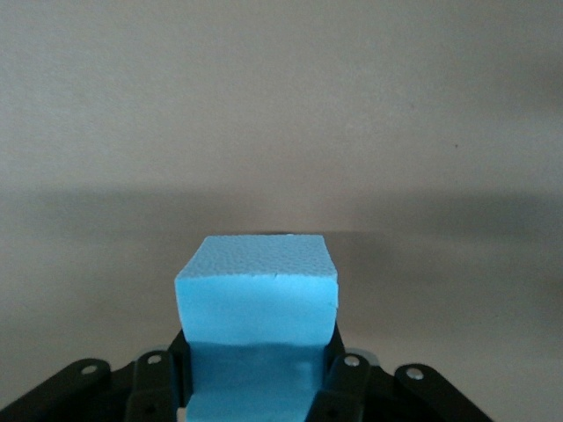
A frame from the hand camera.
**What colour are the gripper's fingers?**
Black

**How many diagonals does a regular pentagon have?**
A regular pentagon has five diagonals.

**how far is it point [191, 179] to the blue block at [258, 291]**
115 millimetres

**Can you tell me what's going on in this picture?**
A black gripper is holding a light blue, foam-like block above or in front of a plain greyish surface with soft shadows.

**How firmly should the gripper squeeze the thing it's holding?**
Gently, as it looks like soft foam

**Please estimate how far point [458, 133] lies from point [387, 217].**
68 millimetres

